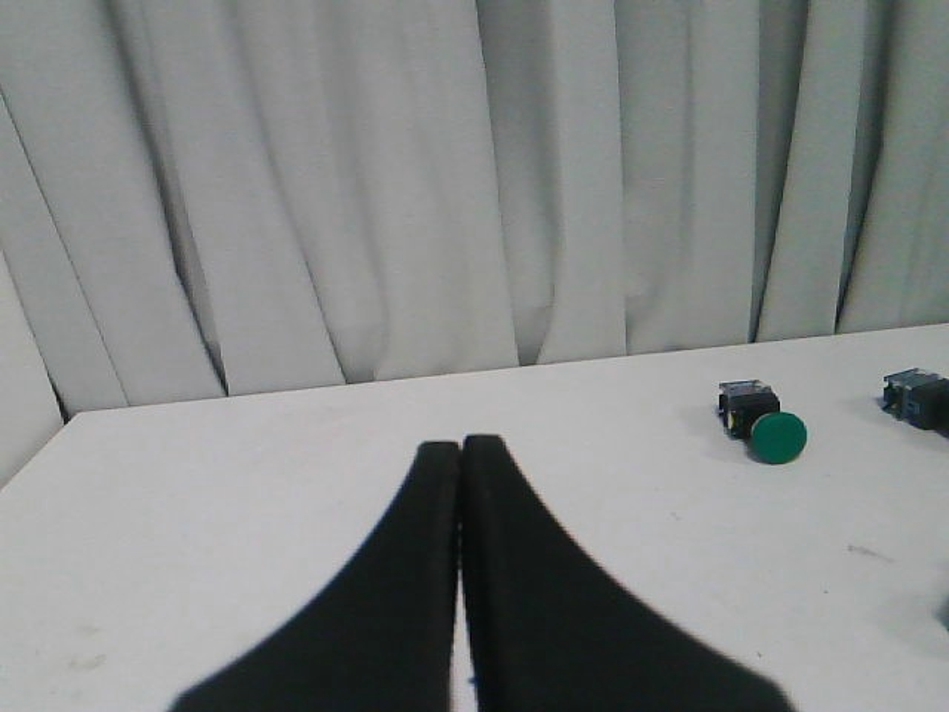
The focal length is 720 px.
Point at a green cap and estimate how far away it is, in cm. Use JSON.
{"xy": [779, 433], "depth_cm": 50.4}
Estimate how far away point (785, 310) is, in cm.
68.8
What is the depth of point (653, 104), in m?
0.605
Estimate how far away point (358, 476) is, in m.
0.546
